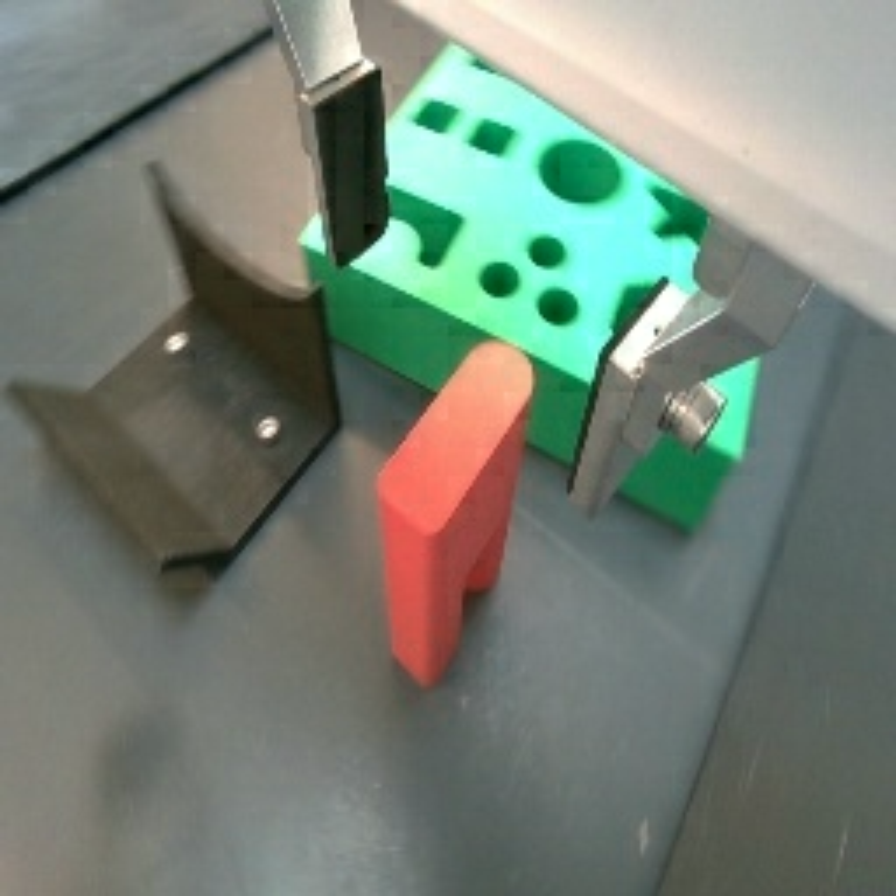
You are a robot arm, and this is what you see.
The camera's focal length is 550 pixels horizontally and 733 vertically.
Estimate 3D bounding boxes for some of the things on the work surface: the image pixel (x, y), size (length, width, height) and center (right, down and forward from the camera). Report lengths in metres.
1. red plastic block: [446, 491]; [0.063, 0.026, 0.100]; [0.003, 0.026, 0.212] m
2. black metal bracket: [194, 435]; [0.118, 0.102, 0.062]; [-0.133, -0.022, 0.265] m

